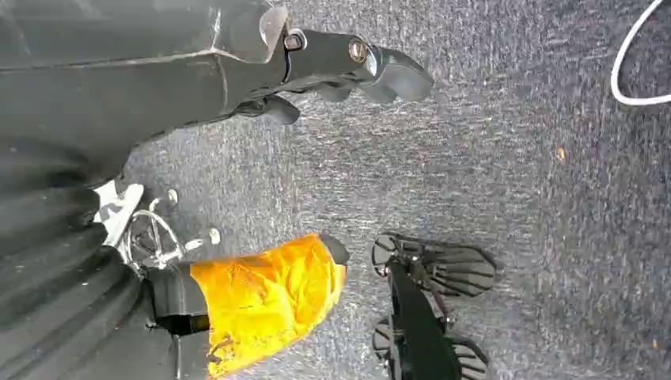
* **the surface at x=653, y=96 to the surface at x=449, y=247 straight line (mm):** 357
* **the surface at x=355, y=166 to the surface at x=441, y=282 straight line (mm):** 272
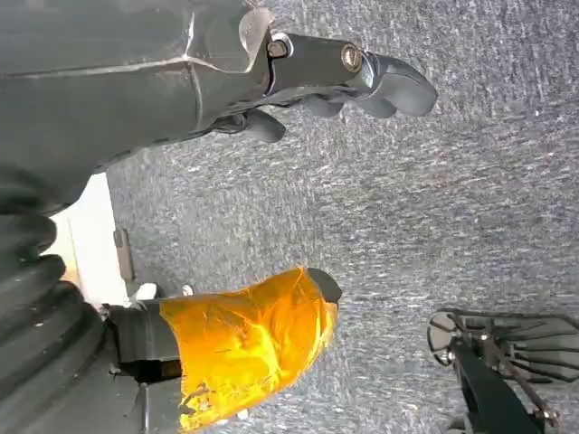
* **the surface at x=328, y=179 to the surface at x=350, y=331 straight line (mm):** 286
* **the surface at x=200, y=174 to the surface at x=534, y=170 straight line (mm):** 691
